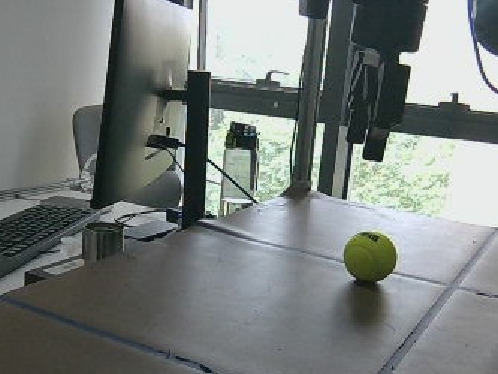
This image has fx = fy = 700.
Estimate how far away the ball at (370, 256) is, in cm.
85.8
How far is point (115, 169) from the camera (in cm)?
104.2
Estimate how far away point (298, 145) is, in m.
1.368
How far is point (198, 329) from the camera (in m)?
0.706
